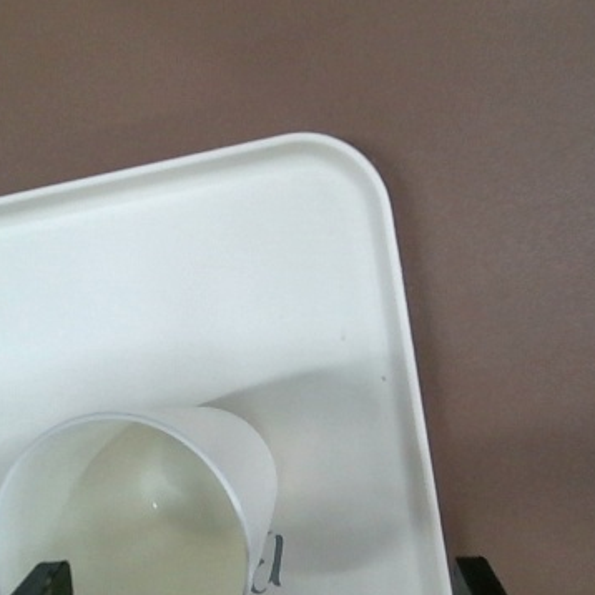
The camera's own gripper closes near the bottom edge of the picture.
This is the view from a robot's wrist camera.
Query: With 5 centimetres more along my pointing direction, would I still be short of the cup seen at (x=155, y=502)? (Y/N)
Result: Y
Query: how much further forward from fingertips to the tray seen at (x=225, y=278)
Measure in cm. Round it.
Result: 10 centimetres along the approach axis.
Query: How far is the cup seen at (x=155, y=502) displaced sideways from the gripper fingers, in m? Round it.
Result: 0.05 metres to the left to line up with the cup seen at (x=155, y=502).
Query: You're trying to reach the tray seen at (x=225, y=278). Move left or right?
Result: Left for the tray seen at (x=225, y=278).
